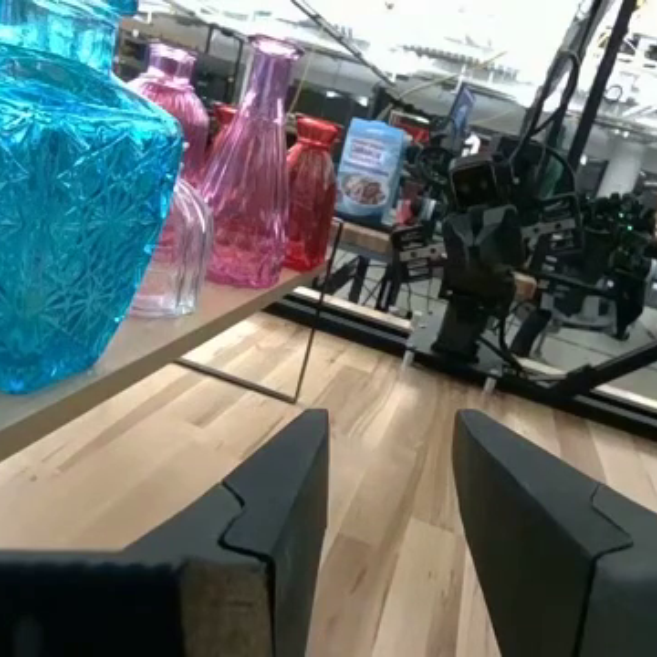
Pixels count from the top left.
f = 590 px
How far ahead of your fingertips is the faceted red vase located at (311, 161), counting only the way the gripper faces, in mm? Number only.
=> 341
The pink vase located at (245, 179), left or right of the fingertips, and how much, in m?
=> left 0.073
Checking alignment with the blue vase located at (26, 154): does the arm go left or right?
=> left
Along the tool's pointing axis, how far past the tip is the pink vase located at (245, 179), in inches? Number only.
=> 11.0
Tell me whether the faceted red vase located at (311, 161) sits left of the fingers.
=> Yep
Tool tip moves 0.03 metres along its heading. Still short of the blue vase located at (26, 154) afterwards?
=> Yep
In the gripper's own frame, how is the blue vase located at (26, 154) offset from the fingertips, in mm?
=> left 93, up 47, forward 62
